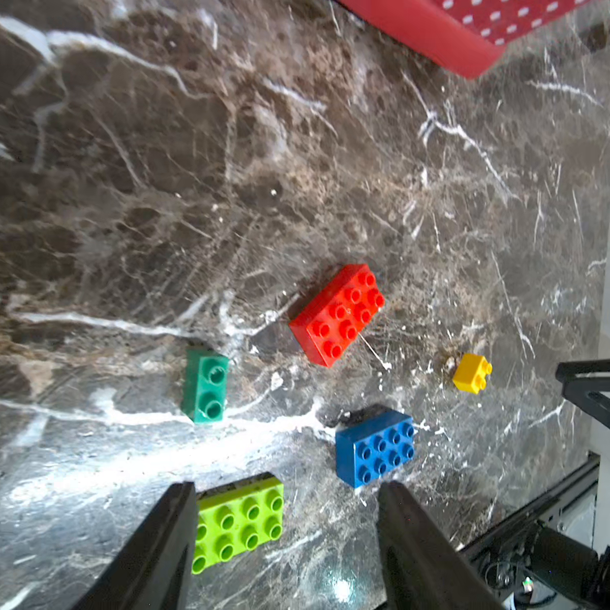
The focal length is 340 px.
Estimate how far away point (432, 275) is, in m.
0.306
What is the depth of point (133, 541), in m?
0.071
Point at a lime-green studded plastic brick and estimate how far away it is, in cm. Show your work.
Pixel: (240, 515)
Edges: (222, 492), (247, 551)
Apparent size = √((247 - 222)² + (551 - 492)²) = 64 px
True size ≈ 3.5 cm
Distance from the camera = focal length × true size / apparent size = 340 × 3.5 / 64 = 18.6 cm
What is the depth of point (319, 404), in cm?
23.9
